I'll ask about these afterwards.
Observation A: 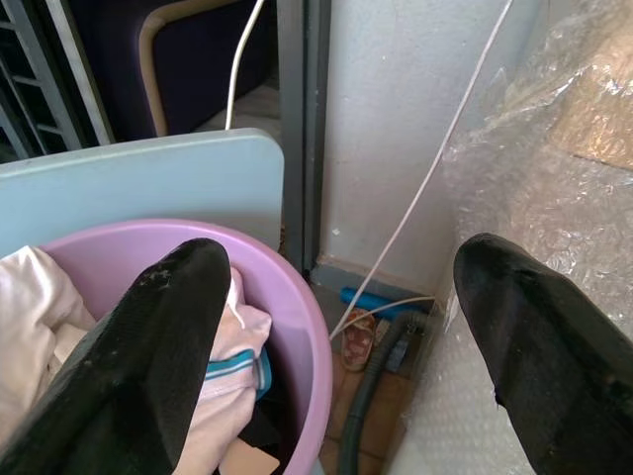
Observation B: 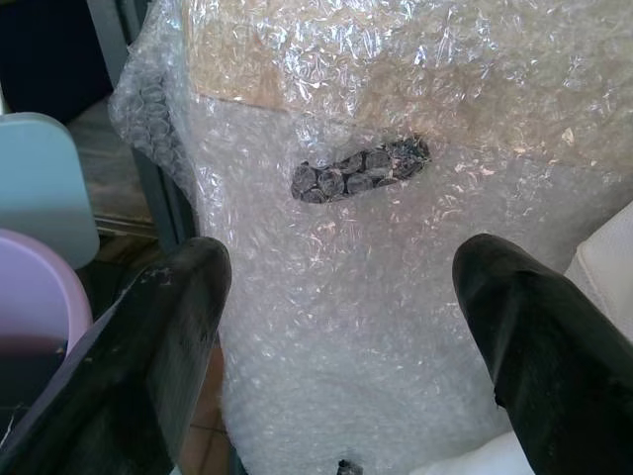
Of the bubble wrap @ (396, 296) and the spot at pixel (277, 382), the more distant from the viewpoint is the spot at pixel (277, 382).
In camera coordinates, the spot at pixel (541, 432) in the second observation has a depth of 68 mm.
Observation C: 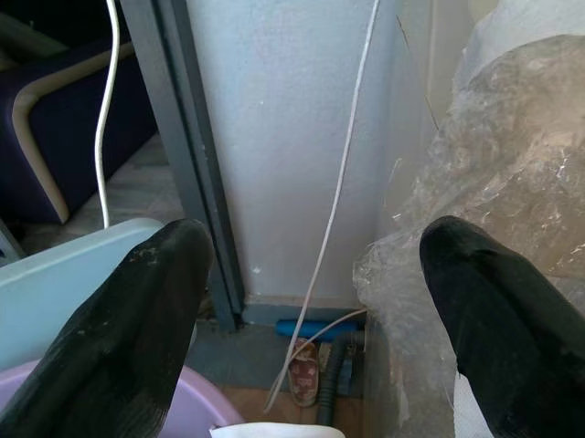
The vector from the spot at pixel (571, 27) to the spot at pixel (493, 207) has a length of 63 mm.
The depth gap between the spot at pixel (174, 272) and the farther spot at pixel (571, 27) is 44 mm.
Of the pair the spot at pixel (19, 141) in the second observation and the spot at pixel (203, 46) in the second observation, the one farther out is the spot at pixel (19, 141) in the second observation.
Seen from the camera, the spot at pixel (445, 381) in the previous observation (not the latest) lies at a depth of 214 mm.
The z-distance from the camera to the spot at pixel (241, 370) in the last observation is 927 mm.
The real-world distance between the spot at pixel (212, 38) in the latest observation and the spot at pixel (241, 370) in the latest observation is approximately 753 mm.
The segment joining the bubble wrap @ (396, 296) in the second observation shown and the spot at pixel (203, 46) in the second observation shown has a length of 137 mm.
